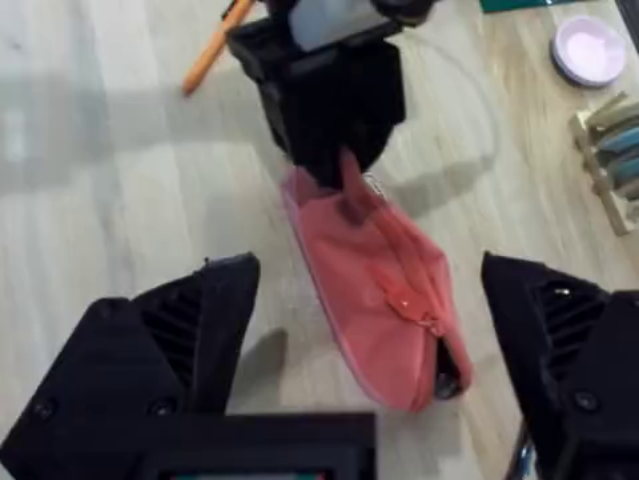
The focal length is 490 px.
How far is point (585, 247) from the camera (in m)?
0.462
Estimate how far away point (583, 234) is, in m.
0.466
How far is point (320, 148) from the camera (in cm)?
31.6
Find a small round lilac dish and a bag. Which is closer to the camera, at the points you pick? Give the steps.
Small round lilac dish: pixel (589, 47), depth ~ 51.5 cm
Bag: pixel (378, 266), depth ~ 36.0 cm
Depths: 36.0 < 51.5
Closer: bag
